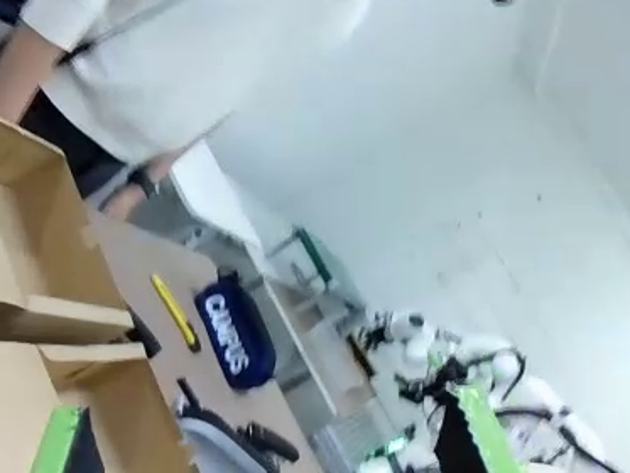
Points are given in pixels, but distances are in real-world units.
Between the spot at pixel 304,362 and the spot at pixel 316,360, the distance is 83mm.
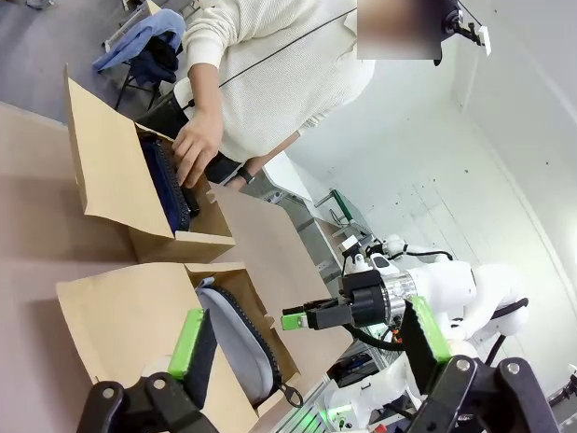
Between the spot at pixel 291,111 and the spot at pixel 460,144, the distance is 2983mm.
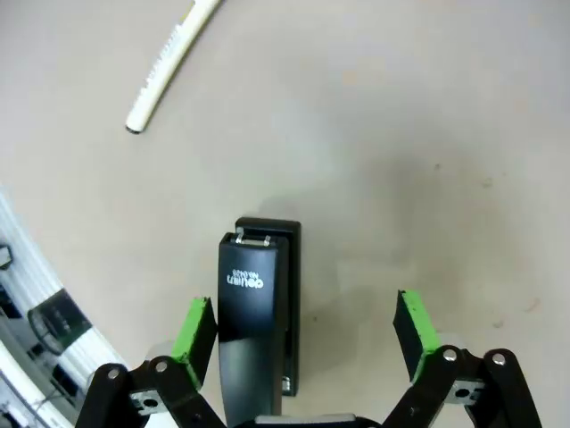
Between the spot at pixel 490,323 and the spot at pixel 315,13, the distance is 179mm.
